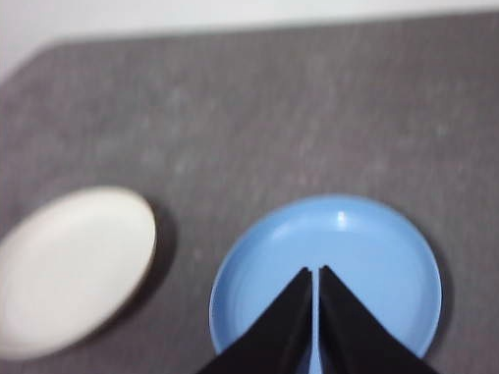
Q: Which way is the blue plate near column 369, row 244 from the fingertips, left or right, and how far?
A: 5.4 centimetres right
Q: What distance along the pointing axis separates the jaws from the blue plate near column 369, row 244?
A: 26.8 centimetres
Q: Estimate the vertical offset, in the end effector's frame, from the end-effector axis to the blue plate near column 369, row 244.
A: 14.5 centimetres down
